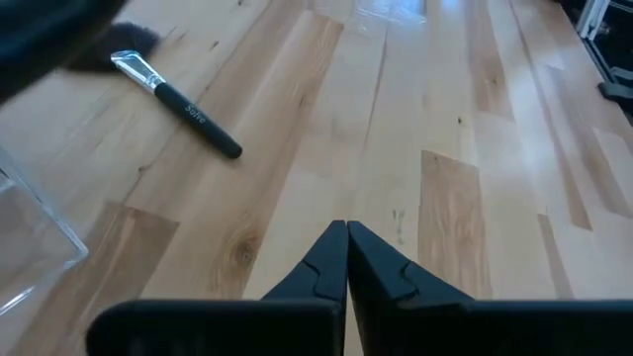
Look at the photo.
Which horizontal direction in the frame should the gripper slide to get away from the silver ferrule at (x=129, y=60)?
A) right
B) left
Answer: A
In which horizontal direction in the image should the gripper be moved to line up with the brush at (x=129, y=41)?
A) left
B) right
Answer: A
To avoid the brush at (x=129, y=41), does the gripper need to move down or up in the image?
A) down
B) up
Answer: A
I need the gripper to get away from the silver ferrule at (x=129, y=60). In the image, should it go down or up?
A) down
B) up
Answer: A
